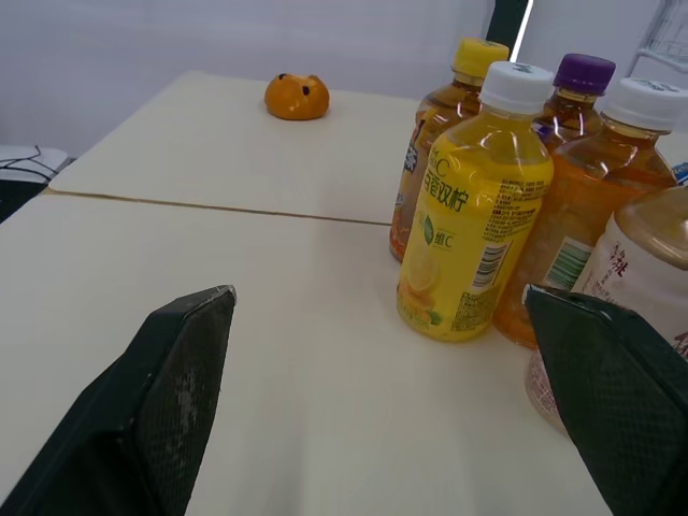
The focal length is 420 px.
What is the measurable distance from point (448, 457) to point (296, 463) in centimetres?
7.2

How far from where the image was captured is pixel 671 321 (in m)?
0.159

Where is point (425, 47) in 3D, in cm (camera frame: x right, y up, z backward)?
(14.7, 38.4, -77.5)

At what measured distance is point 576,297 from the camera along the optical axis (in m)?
0.086

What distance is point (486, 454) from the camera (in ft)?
0.665

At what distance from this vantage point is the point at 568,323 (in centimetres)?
8.5

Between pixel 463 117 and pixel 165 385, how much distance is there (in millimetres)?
231

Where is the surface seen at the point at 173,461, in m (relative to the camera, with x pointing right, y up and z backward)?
(-0.027, -0.032, -0.065)

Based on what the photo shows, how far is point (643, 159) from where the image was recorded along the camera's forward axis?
0.653 feet

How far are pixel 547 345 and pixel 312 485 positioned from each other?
13.4 cm

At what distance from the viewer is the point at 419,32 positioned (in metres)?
0.759

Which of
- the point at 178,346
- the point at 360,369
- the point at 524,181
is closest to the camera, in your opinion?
the point at 178,346

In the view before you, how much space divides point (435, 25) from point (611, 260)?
2.347 ft

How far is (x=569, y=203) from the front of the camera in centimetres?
20.9

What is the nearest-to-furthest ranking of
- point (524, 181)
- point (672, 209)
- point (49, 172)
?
1. point (672, 209)
2. point (524, 181)
3. point (49, 172)

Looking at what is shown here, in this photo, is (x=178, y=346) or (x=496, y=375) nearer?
(x=178, y=346)

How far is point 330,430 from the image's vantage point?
8.06 inches

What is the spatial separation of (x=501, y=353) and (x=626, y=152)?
13.0 centimetres

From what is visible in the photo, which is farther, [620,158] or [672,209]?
[620,158]

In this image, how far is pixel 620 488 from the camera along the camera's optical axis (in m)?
0.069

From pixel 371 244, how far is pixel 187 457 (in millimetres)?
274

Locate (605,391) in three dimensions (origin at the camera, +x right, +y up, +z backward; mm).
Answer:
(45, -24, -73)

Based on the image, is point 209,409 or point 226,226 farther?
point 226,226
